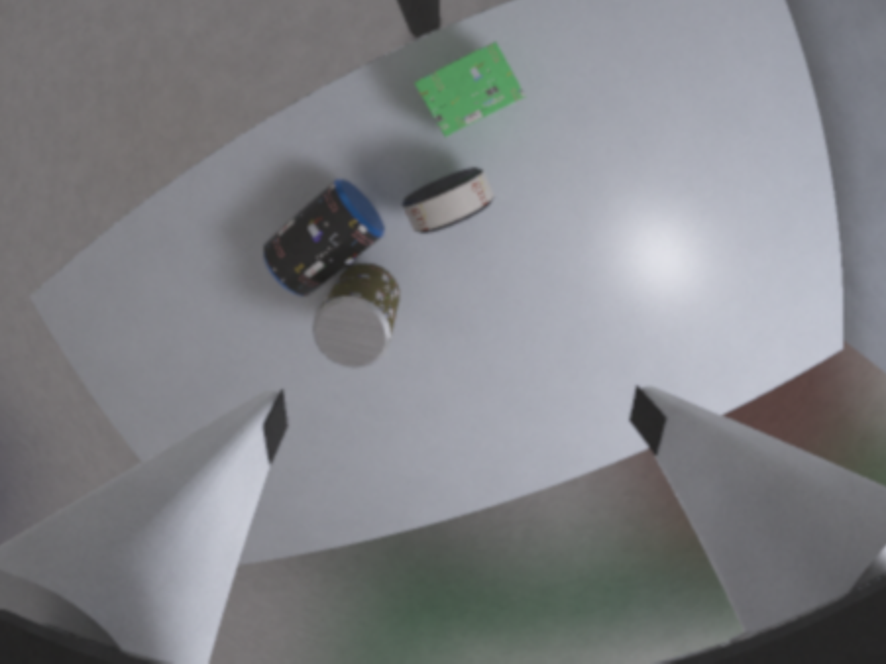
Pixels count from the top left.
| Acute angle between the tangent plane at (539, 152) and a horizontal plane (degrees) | 0 |
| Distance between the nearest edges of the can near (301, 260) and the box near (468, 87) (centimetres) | 10.4 |
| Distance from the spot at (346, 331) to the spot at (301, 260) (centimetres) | 8.3 |
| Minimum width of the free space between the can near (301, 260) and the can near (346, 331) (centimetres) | 0.7 |
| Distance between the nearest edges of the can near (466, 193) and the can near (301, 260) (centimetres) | 2.8 |
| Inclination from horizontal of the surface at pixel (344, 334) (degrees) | 0 |
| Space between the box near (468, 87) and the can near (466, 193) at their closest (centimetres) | 3.9 |
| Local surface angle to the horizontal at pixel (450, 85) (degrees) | 0 |
